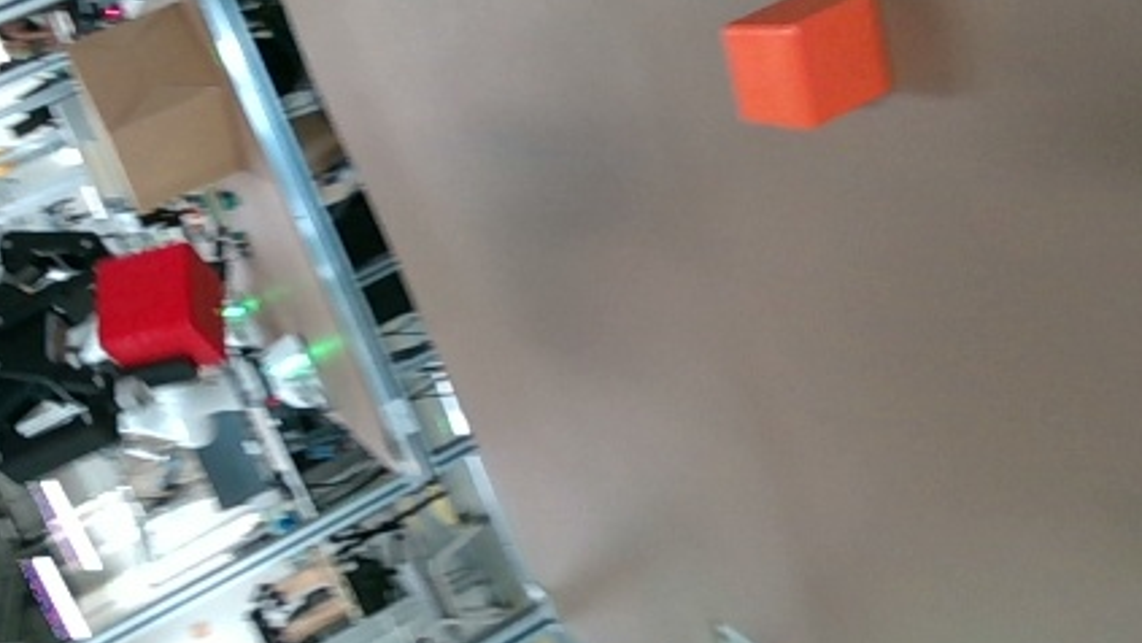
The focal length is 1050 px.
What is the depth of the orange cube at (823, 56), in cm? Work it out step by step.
Actual size ≈ 6.7 cm
Edges: (734, 77), (884, 42)
Size in the image = √((884 − 734)² + (77 − 42)²) = 154 px
Distance from the camera = focal length × actual size ÷ size in the image = 1050 × 6.7 ÷ 154 = 45.7 cm
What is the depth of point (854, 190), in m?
0.533
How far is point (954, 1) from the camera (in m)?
0.428
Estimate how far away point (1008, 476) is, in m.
0.522
